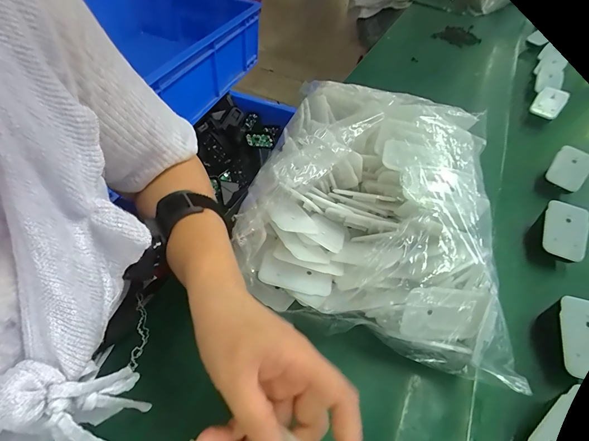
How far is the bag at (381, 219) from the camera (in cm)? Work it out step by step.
Edges: (312, 83), (530, 394)
Real span ≈ 39.3 cm
Apparent span = sqrt((530 - 312)^2 + (394 - 83)^2) = 380 px
Focal length ≈ 310 px
Distance = focal length * real span / apparent span = 310 * 39.3 / 380 = 32.1 cm
